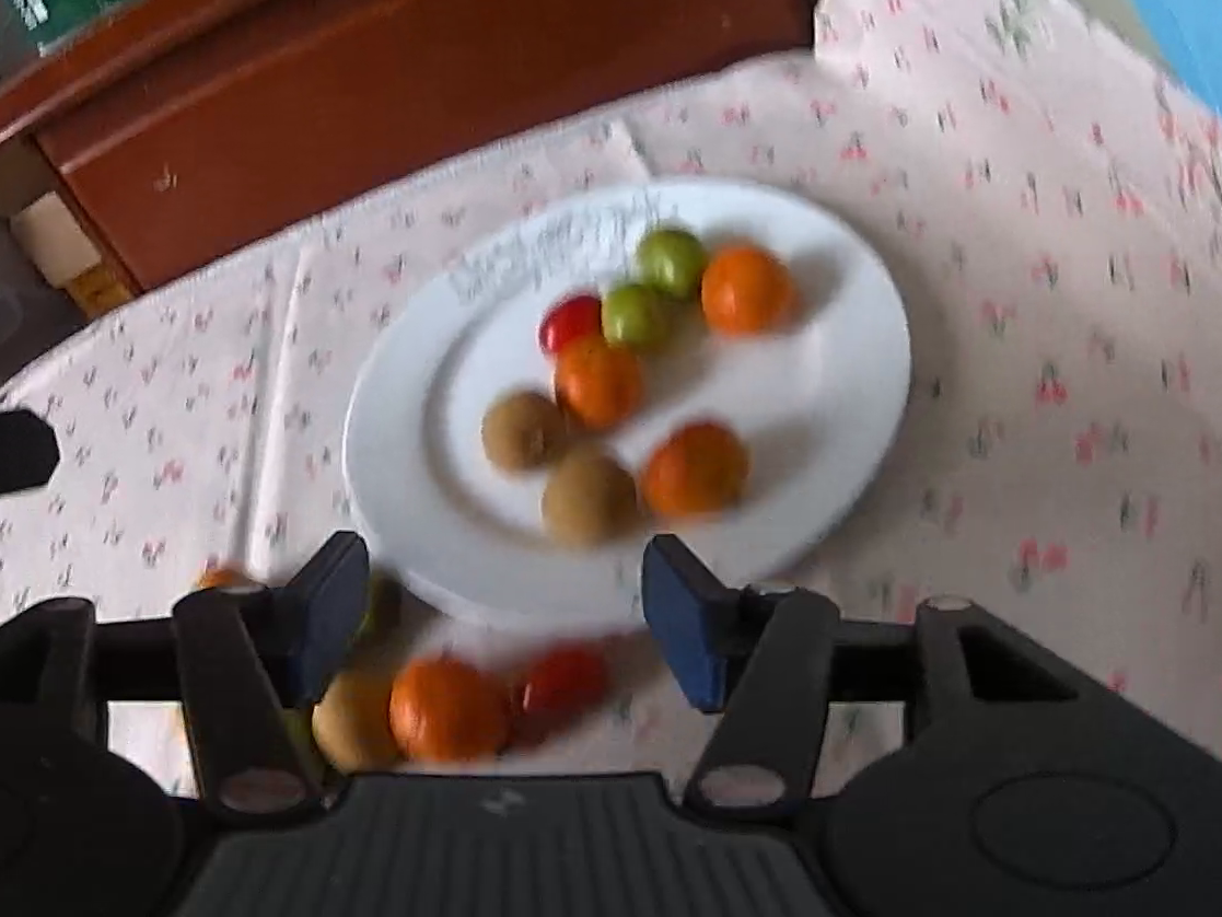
Q1. What's the grasp width for the kiwi at (521, 426) in inches? Tell me briefly.
A1. Maybe 1 inch.

Q2. i need the depth for the green fruit at (673, 258)
Answer in inches. Tell me briefly.
A2. Roughly 11 inches from the viewpoint.

Q3. What distance is the white plate at (813, 396) from the camera at in inches? Tell me briefly.
A3. About 10 inches from the camera.

Q4. How far from the camera would you say the orange at (447, 707) is in inches? Tell me briefly.
A4. Close to 8 inches.

